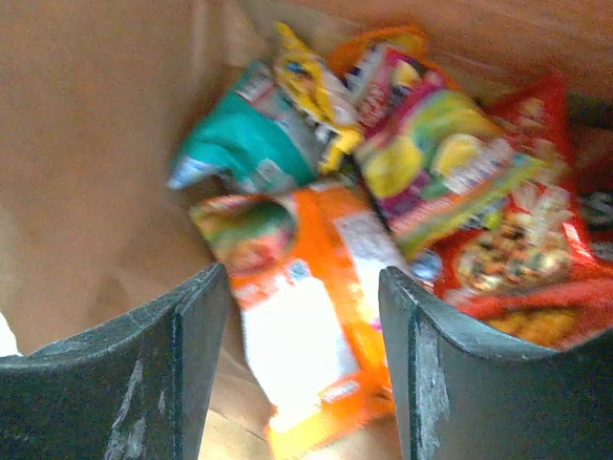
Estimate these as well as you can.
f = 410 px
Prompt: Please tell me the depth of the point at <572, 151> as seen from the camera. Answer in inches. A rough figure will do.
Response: I'd estimate 10 in.

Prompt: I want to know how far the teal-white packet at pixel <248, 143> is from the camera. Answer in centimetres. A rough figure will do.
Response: Depth: 28 cm.

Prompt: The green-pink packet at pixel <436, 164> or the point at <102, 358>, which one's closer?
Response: The point at <102, 358> is closer.

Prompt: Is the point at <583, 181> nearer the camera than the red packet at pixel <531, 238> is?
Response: No.

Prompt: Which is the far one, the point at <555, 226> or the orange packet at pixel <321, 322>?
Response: The orange packet at pixel <321, 322>, I'd say.

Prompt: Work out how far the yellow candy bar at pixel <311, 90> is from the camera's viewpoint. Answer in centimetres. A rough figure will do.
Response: Maybe 27 cm.

